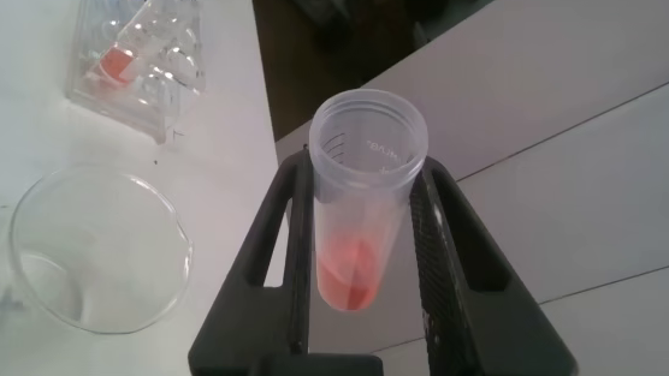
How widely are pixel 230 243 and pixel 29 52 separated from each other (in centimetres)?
22.1

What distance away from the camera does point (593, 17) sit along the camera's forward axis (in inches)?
38.46

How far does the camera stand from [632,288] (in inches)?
33.20

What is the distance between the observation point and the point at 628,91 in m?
0.974

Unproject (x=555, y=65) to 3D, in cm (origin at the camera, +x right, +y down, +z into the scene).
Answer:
(58.0, -32.2, 102.3)

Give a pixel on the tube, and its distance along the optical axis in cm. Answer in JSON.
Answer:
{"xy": [362, 208], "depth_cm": 11.9}

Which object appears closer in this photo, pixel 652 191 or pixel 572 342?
pixel 572 342

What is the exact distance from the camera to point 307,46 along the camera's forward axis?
2.985 m

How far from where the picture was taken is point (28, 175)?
25.1cm

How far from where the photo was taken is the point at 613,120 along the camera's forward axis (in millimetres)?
991

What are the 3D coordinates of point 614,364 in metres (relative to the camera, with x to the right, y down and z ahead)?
(0.522, 0.330, 0.733)

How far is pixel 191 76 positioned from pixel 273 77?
2.079m

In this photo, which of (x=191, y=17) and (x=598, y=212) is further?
(x=598, y=212)

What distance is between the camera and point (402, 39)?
115.03 inches

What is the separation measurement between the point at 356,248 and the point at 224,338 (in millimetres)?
72

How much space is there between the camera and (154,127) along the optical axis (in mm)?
347

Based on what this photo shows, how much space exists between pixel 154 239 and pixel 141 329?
0.092m

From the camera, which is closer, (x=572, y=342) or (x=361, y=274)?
(x=361, y=274)

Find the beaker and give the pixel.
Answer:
(98, 245)
